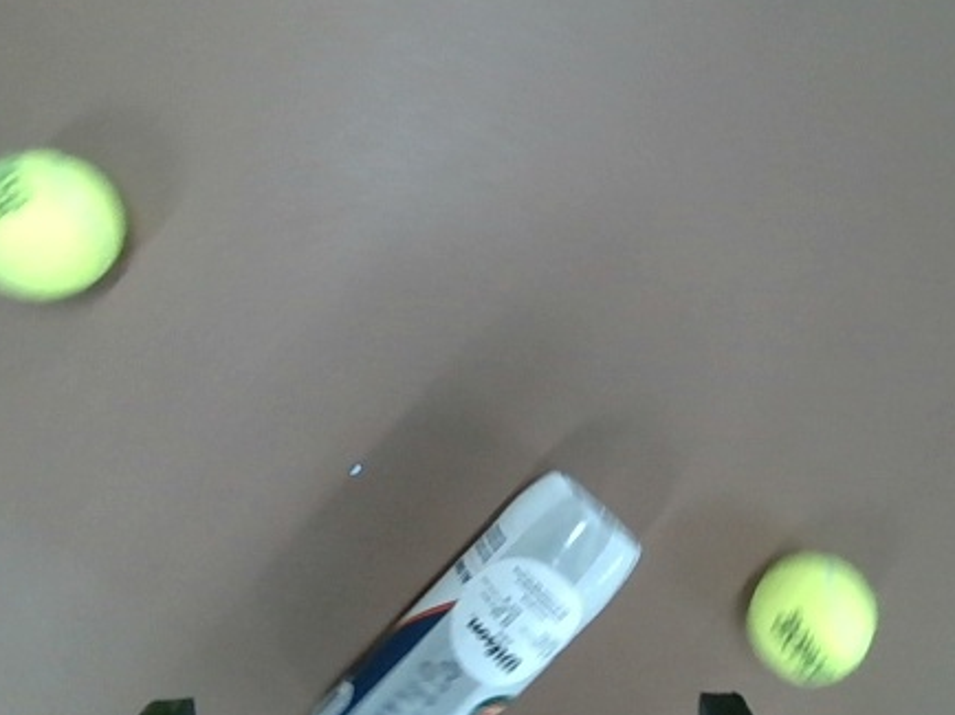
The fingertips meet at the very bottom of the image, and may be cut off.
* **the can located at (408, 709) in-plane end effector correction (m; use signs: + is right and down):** (-0.037, 0.133)
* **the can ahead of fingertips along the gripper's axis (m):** 0.264
